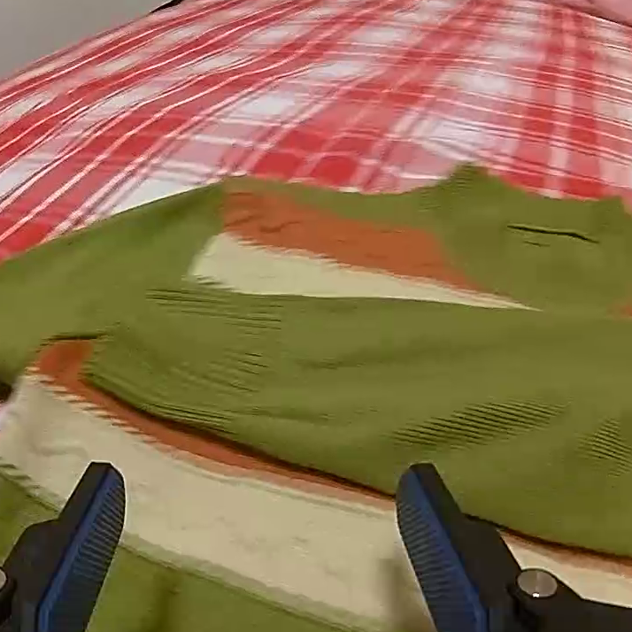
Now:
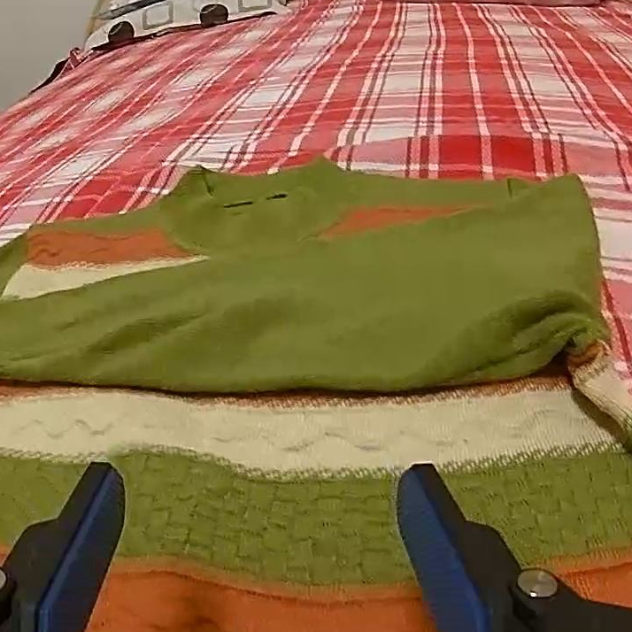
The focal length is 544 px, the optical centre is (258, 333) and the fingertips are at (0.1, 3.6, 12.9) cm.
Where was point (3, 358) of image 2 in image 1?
[218, 395]
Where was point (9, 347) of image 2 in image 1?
[228, 378]
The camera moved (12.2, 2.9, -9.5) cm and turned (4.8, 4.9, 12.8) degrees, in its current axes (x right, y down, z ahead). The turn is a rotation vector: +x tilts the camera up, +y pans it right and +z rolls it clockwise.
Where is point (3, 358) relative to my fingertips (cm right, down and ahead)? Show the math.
Match in image 1: (218, 395)
Lens distortion: too large to triangulate
Depth ≈ 27.6 cm
Right of the camera ≈ -14.1 cm
Down from the camera ≈ 1.4 cm
Offset = (right, down, depth) − fingertips = (-14.1, 1.4, 27.6) − (0.1, 3.6, 12.9) = (-14.2, -2.2, 14.7) cm
Is that point where the fingertips would close? no
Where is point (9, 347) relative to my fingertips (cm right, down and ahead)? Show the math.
Match in image 1: (228, 378)
Lens distortion: too large to triangulate
Depth ≈ 28.7 cm
Right of the camera ≈ -14.2 cm
Down from the camera ≈ 0.8 cm
Offset = (right, down, depth) − fingertips = (-14.2, 0.8, 28.7) − (0.1, 3.6, 12.9) = (-14.3, -2.8, 15.8) cm
Is that point where the fingertips would close? no
